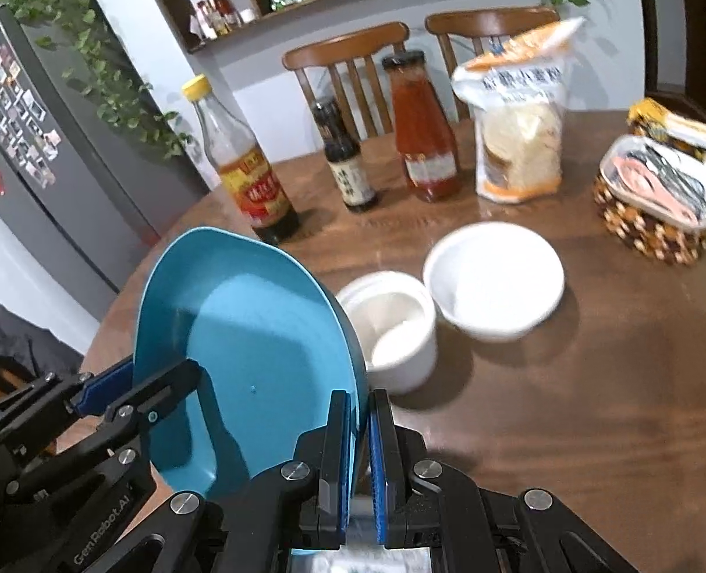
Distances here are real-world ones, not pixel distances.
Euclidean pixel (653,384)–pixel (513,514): 26 cm.
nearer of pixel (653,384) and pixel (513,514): Pixel (513,514).
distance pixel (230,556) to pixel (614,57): 170 cm.
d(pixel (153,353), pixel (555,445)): 27 cm.
